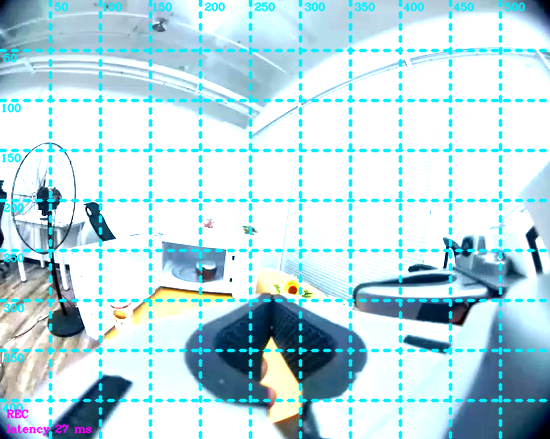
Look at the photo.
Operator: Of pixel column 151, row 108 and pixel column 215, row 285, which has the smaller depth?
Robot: pixel column 215, row 285
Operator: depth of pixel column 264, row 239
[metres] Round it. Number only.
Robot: 1.7
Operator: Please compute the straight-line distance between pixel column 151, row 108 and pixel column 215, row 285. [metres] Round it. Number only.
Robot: 2.7
